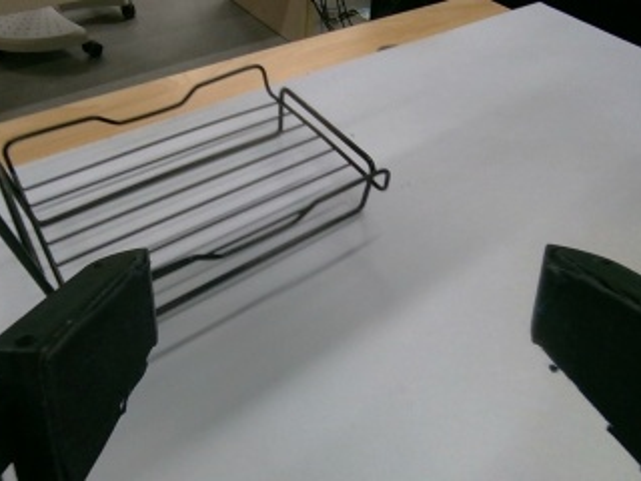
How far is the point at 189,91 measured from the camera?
43.1 centimetres

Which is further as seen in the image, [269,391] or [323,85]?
[323,85]

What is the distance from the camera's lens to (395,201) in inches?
12.97

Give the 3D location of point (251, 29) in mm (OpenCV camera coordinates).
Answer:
(-290, -884, 1801)

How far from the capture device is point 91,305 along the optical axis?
0.067 metres

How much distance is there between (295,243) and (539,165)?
0.226 metres

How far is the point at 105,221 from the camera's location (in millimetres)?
289

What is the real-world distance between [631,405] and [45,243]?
0.987 ft

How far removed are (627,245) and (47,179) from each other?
1.394 feet

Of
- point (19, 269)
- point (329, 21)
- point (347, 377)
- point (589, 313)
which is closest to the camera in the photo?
point (589, 313)

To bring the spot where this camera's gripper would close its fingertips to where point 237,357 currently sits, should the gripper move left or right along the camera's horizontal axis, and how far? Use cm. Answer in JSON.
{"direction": "left", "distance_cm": 5.0}

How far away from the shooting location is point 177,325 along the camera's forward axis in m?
0.246

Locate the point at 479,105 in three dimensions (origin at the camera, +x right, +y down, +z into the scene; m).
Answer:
(0.153, -0.131, 0.427)

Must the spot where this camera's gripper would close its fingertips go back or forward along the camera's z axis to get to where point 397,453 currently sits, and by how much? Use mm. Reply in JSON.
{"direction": "forward", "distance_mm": 100}

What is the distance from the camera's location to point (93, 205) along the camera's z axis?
298 mm

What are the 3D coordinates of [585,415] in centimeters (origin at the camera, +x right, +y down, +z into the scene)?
(14.0, 9.3, 23.6)

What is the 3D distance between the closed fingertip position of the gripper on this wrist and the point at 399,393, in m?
0.146

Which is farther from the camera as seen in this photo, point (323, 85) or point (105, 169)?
point (323, 85)

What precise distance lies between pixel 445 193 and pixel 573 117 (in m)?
0.189

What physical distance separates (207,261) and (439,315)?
149 millimetres

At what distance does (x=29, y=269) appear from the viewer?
0.565ft

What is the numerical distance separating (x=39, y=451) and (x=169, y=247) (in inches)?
9.16

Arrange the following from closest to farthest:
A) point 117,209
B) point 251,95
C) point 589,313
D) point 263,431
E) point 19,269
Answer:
point 589,313 → point 263,431 → point 19,269 → point 117,209 → point 251,95

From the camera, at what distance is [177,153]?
0.342m

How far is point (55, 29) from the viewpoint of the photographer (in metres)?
1.448

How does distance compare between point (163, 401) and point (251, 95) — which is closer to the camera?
point (163, 401)

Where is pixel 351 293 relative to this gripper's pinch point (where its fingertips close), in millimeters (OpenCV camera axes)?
(15, 26, 159)
